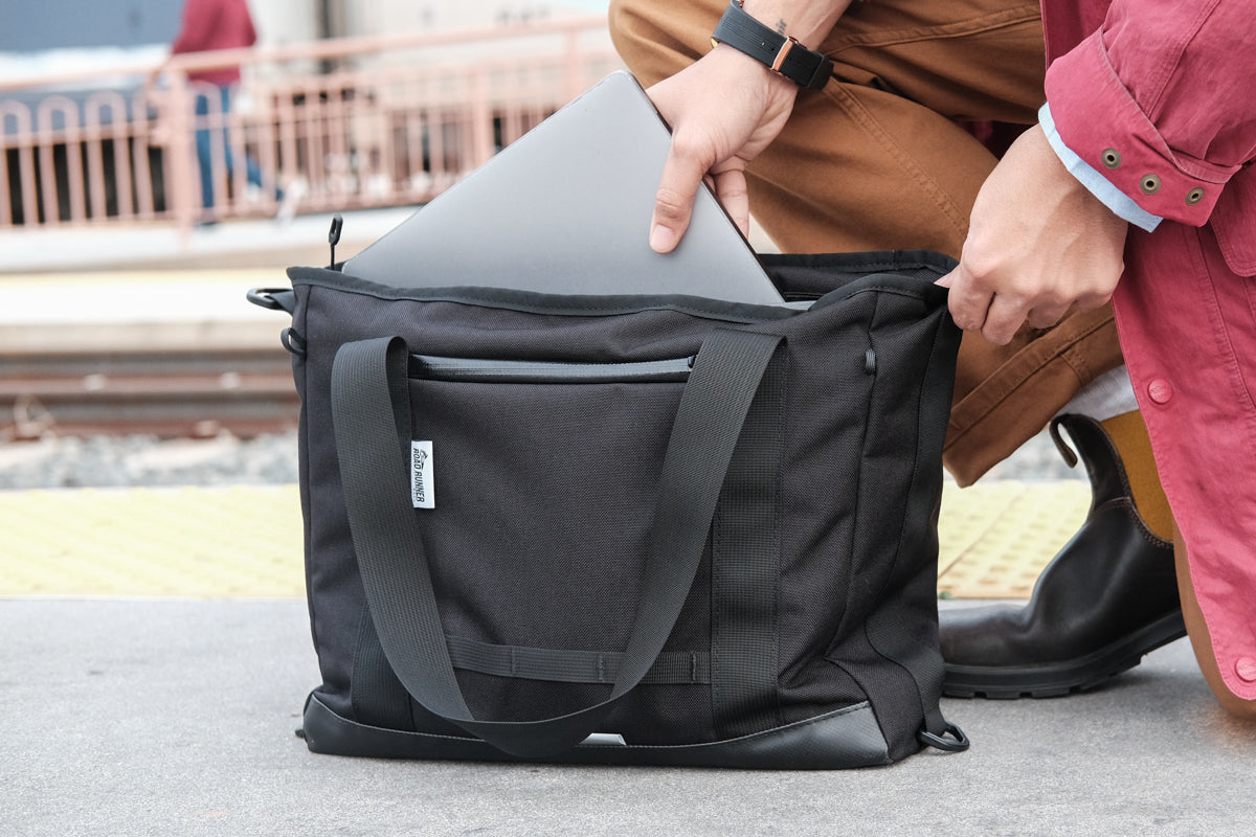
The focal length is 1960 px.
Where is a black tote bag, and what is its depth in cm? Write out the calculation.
Position in the image: (628, 518)
Edge pixels: (307, 518), (935, 518)
Apparent size = 935 - 307 = 628 px
Physical size: about 40.7 cm
Distance from the camera = focal length * physical size / apparent size = 1960 * 40.7 / 628 = 127.0 cm
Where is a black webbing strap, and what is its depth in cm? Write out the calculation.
Position in the image: (407, 560)
Edge pixels: (358, 564), (727, 470)
Apparent size = sqrt((727 - 358)^2 + (564 - 470)^2) = 381 px
Physical size: about 24.2 cm
Distance from the camera = focal length * physical size / apparent size = 1960 * 24.2 / 381 = 124.5 cm
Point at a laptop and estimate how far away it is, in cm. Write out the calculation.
Position in the image: (569, 218)
Edge pixels: (343, 266), (720, 209)
Apparent size = sqrt((720 - 343)^2 + (266 - 209)^2) = 381 px
Physical size: about 26.2 cm
Distance from the camera = focal length * physical size / apparent size = 1960 * 26.2 / 381 = 134.8 cm
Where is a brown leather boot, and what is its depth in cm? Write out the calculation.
Position in the image: (1073, 598)
Edge pixels: (1000, 697), (1136, 511)
Apparent size = sqrt((1136 - 1000)^2 + (697 - 511)^2) = 230 px
Physical size: about 16.8 cm
Distance from the camera = focal length * physical size / apparent size = 1960 * 16.8 / 230 = 143.2 cm
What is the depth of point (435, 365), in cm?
130.3
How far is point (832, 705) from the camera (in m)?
1.269
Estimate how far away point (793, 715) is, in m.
1.266
